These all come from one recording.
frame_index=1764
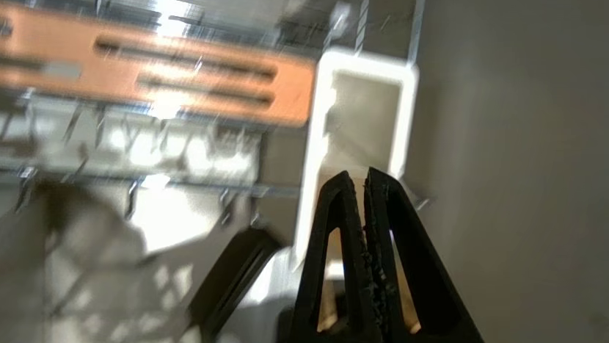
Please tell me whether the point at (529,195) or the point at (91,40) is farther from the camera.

point at (91,40)

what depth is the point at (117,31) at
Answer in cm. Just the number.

32.5

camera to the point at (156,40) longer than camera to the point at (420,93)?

no

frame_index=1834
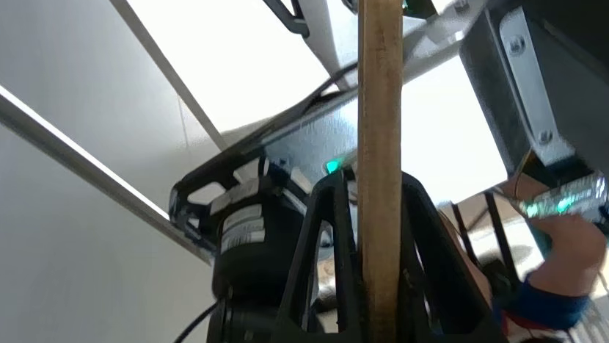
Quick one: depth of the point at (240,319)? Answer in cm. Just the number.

30.8

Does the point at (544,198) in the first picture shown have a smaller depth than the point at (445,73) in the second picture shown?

yes

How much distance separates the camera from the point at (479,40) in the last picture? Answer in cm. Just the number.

30.7

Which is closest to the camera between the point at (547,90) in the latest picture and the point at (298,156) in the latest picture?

point at (547,90) in the latest picture

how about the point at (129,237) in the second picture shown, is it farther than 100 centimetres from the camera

no

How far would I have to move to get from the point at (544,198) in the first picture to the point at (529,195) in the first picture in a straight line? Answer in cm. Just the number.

1.2

